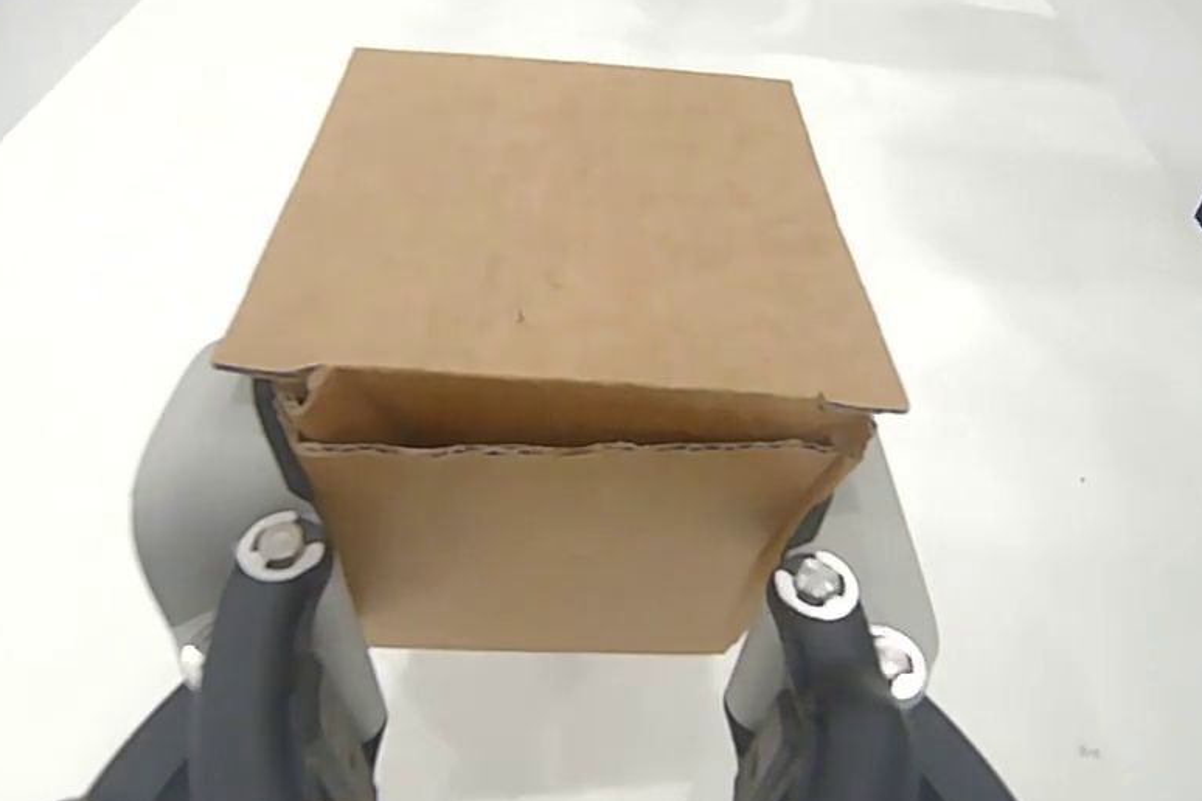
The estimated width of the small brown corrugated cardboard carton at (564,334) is 0.080 metres.
